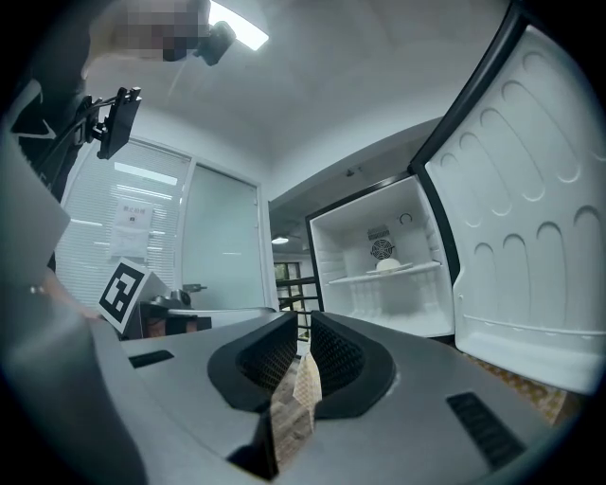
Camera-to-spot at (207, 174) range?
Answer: roughly 4.5 feet
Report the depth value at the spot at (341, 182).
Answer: roughly 10.0 feet
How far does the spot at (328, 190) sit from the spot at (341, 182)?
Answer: roughly 1.3 feet
